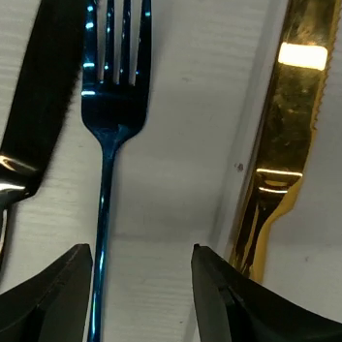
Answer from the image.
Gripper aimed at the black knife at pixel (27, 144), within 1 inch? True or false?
false

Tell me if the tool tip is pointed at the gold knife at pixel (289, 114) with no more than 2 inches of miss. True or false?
false

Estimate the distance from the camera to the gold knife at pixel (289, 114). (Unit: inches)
about 5.3 inches

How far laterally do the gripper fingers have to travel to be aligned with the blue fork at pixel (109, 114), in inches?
left: 0.4 inches

